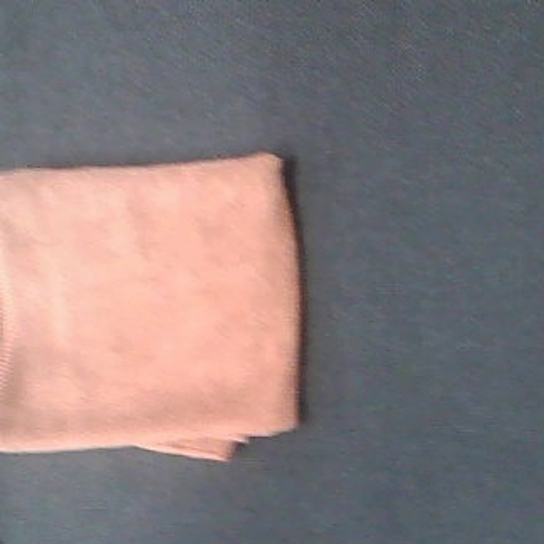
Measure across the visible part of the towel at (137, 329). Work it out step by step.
True size: about 15.1 cm
Opposite edges: (137, 167), (137, 447)
Size in pixels = 447 - 167 = 280 px
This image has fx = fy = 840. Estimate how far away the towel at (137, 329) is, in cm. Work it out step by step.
Distance = focal length * true size / size in pixels = 840 * 15.1 / 280 = 45.3 cm
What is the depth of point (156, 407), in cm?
44.2
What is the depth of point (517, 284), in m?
0.41
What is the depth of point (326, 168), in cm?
43.4
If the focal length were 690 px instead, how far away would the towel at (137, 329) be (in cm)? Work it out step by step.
Distance = focal length * true size / size in pixels = 690 * 15.1 / 280 = 37.2 cm
